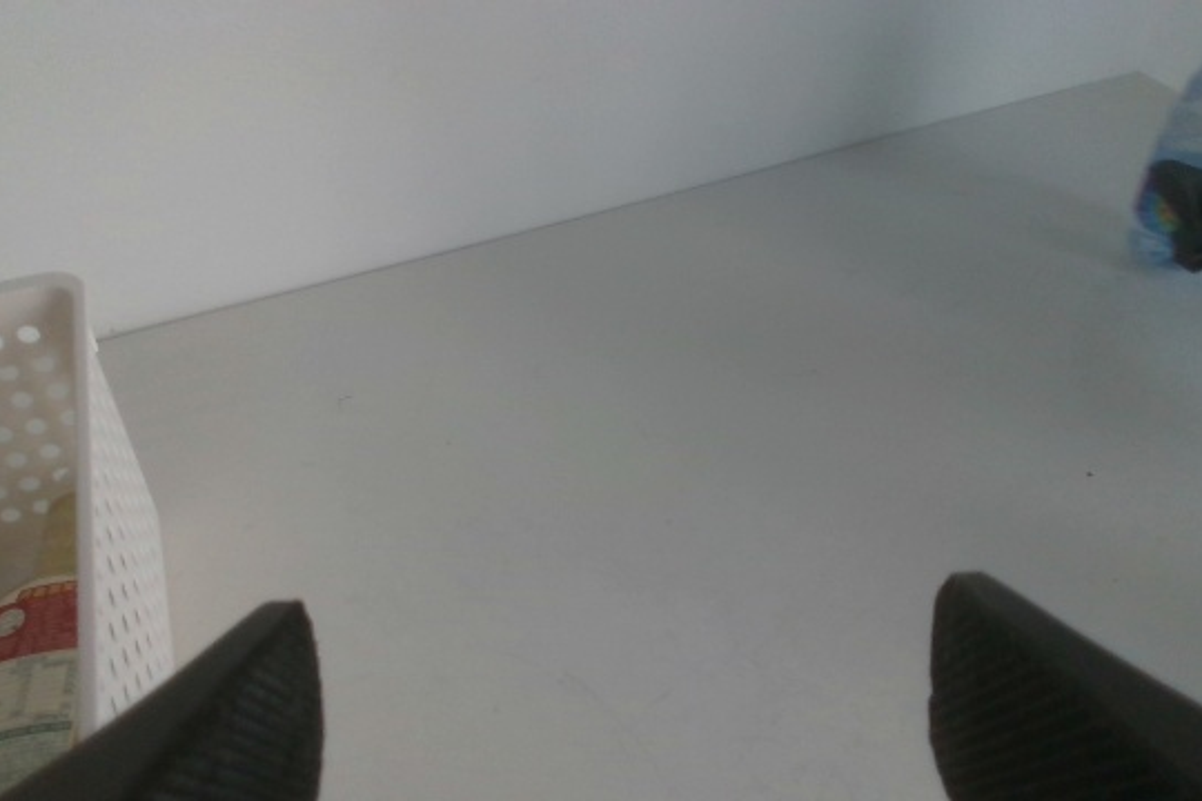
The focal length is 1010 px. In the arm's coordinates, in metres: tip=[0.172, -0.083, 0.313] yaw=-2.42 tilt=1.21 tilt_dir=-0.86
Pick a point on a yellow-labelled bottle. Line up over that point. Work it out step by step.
Yellow-labelled bottle: pixel (27, 666)
Going straight down, the gripper lands: below the image
Offset right in the image ≈ -0.206 m
Offset up in the image ≈ 0.141 m
Image right, in the arm's axes = (cos(yaw), sin(yaw)) = (cos(-2.42), sin(-2.42)) = (-0.751, -0.661)
Image up, in the arm's axes = (-sin(yaw), cos(yaw)) = (0.661, -0.751)
Move = offset right * image right + offset up * image up = -0.206 * (-0.751, -0.661) + 0.141 * (0.661, -0.751) = (0.248, 0.030) m
Goal = tip + move = (0.172, -0.083) + (0.248, 0.030) = (0.420, -0.053) m
Length of the move = sqrt(0.248^2 + 0.030^2) = 0.250 m
Already lined up (within 0.02 m)? 0.250 >= 0.02, so no
